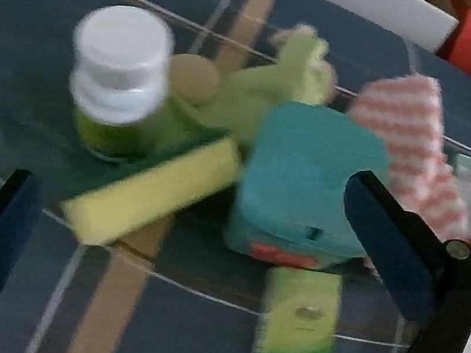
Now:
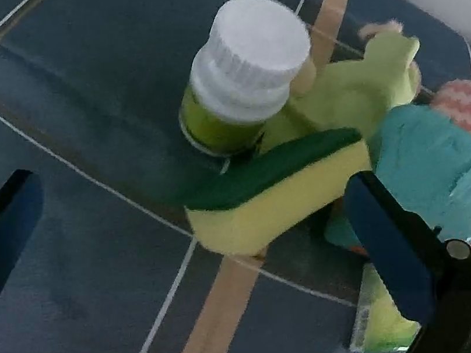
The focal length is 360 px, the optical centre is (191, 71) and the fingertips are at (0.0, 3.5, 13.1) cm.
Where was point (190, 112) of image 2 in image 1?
[77, 117]
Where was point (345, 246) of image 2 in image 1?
[241, 251]
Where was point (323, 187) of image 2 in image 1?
[188, 185]
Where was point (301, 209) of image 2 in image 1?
[163, 207]
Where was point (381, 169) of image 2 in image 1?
[254, 167]
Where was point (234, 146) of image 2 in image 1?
[123, 150]
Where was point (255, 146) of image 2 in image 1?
[148, 151]
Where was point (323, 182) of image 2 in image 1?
[187, 180]
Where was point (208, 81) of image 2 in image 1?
[81, 86]
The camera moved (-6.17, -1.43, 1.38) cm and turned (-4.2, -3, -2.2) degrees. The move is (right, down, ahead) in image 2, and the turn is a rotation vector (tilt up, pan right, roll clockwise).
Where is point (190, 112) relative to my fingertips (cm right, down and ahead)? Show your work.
Same point in image 1: (77, 117)
Lens distortion: small
With the camera's turn undone = (77, 117) rotated by (4.2, 3, 2.2) degrees = (97, 86)
Parallax in x = 97 − 190 = -93 px
Pixels from centre = 97 − 191 = -94 px
Depth = (focal length × move right − pixels from centre × move ahead) / parallax = (360 × (-6.17) − (-94) × 1.38) / (-93) = (-2221.2 − (-129.72)) / (-93) = -2091.48 / (-93) = 22.5 cm
Right of the camera = (x − centre x) × depth / focal length = (190 − 191) × 22.5 / 360 = -0.1 cm
Down from the camera = (y − centre y) × depth / focal length = (112 − 71) × 22.5 / 360 = 2.6 cm
From the fingertips = (right, down, depth) − fingertips = (-0.1, 2.6, 22.5) − (0.0, 3.5, 13.1) = (-0.1, -0.9, 9.4) cm
Would closing now pinch that exact spot? no
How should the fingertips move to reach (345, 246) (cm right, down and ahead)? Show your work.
Same point in image 1: (241, 251)
Lens distortion: too large to triangulate
Estimated depth ≈ 20.3 cm
Right of the camera ≈ 10.2 cm
Down from the camera ≈ 11.7 cm
From the fingertips = (right, down, depth) − fingertips = (10.2, 11.7, 20.3) − (0.0, 3.5, 13.1) = (10.2, 8.2, 7.2) cm
Would closing now pinch that exact spot? no
